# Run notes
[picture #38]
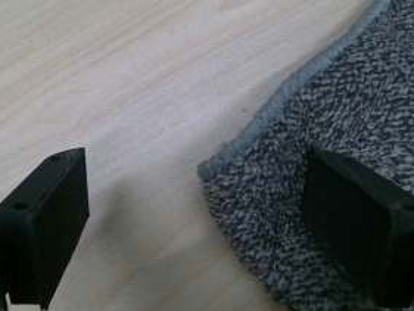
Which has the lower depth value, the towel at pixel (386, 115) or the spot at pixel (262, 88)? the towel at pixel (386, 115)
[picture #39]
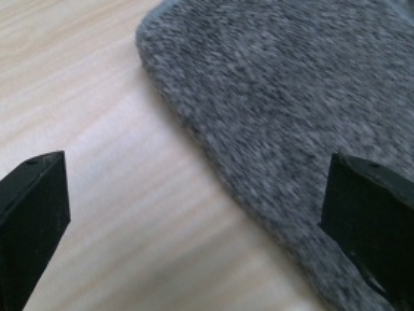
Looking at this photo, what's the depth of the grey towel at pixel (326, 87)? 15.1cm
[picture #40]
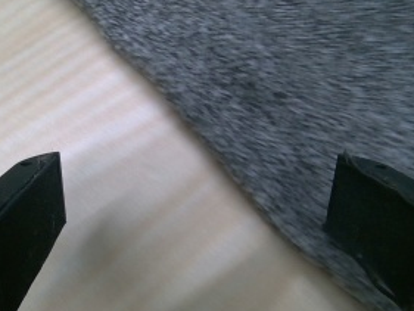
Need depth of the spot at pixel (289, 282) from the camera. 10.8cm
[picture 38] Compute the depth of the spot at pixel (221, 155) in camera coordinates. 9.3cm
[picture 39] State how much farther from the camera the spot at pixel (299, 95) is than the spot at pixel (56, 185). 6.4cm
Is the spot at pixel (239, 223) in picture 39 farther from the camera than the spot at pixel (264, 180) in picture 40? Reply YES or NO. YES
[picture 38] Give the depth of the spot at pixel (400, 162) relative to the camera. 9.7cm
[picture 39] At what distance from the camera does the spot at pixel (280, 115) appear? 14.4cm
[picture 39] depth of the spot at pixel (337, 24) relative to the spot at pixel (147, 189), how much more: 3.1cm
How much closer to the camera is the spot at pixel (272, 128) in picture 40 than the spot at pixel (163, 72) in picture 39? 3.4cm
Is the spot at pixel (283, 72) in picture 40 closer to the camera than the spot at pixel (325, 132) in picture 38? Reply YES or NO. NO
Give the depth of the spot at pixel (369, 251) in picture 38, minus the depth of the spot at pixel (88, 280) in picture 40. -2.7cm
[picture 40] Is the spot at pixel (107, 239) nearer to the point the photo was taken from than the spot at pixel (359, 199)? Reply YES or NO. NO
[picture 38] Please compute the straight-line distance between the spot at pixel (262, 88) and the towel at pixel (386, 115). 4.0cm
